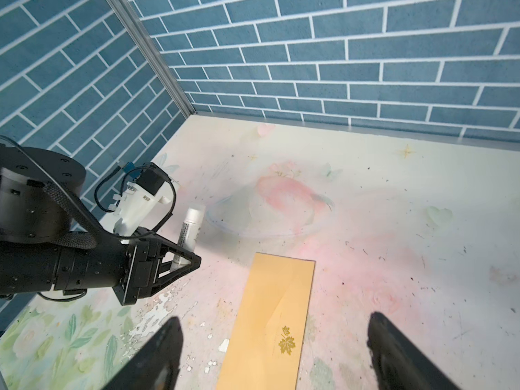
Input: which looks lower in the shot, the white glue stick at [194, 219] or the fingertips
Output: The fingertips.
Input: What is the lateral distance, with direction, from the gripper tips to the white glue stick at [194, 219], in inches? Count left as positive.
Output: 4.2
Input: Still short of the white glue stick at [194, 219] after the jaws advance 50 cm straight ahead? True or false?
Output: False.
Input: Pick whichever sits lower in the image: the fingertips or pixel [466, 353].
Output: Pixel [466, 353].
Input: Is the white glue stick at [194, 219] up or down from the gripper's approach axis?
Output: down
